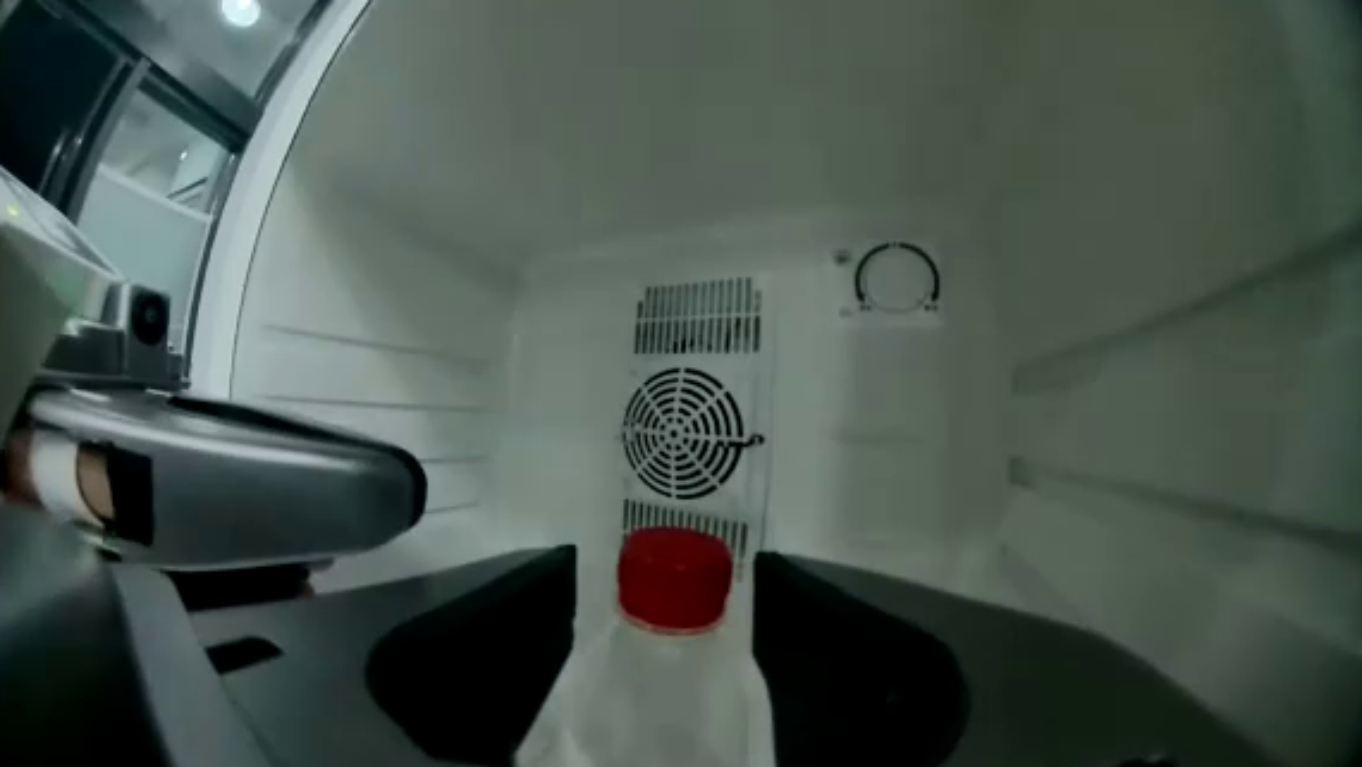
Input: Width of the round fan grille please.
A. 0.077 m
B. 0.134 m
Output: A
